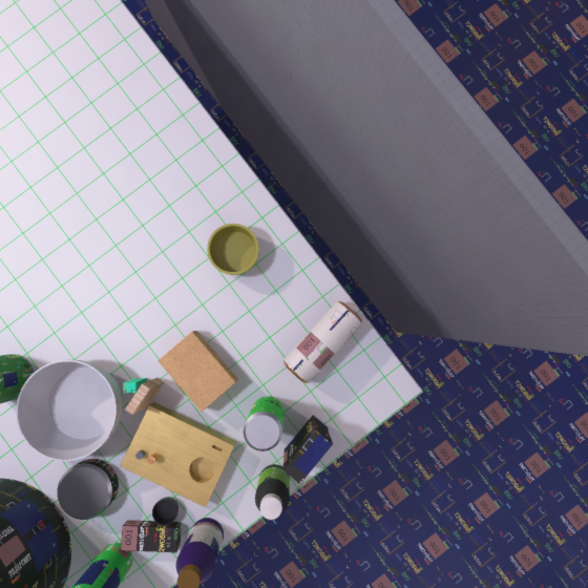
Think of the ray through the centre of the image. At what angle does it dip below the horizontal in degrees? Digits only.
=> 87
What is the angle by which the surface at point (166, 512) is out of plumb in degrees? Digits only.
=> 88
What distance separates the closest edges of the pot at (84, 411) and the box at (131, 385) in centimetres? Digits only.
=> 0.9
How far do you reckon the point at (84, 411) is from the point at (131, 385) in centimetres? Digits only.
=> 11.4
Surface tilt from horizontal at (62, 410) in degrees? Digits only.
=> 0
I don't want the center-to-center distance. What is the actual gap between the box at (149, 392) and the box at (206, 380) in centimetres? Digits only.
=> 2.4
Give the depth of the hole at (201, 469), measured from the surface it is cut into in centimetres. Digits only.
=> 1.8
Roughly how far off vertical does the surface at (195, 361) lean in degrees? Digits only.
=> 90
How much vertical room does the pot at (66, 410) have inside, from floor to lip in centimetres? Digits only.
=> 6.1
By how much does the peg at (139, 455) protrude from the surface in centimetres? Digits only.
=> 1.1
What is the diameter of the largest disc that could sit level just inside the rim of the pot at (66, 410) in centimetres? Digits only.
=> 14.4
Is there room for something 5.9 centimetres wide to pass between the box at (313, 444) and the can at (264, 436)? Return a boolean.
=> false
